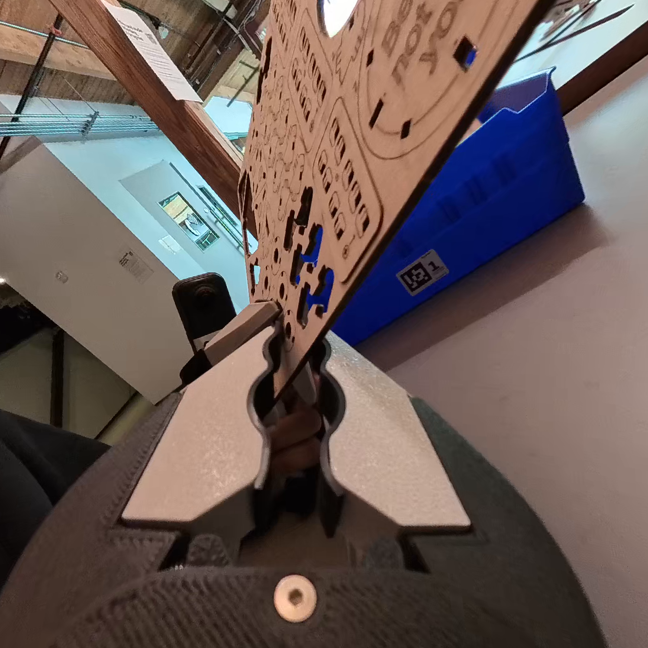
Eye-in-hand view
the grey table at x=556, y=391 depth from viewpoint (inches)	7
the blue bin at x=489, y=203 distance to camera (inches)	12
camera proximity the spot at x=277, y=524 vs the spot at x=617, y=493	spot at x=617, y=493
